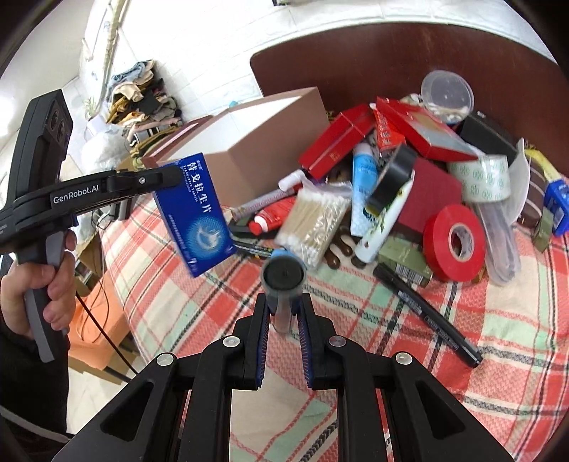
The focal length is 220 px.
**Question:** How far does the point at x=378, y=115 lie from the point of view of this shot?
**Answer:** 24.2 centimetres

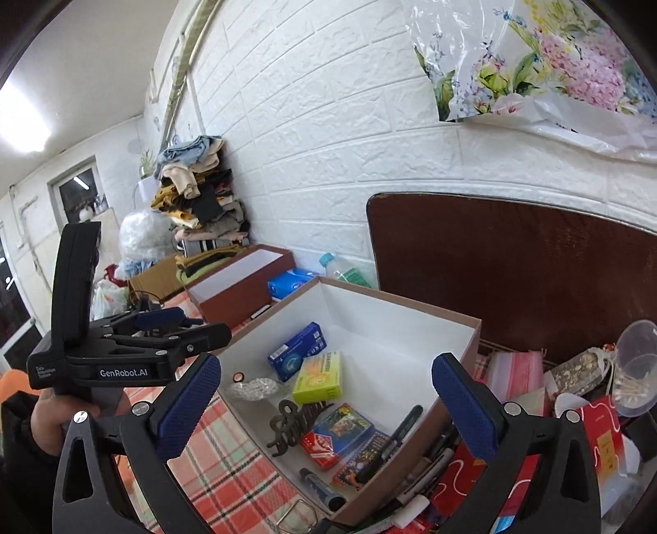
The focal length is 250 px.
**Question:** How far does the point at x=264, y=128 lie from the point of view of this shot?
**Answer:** 49.9 centimetres

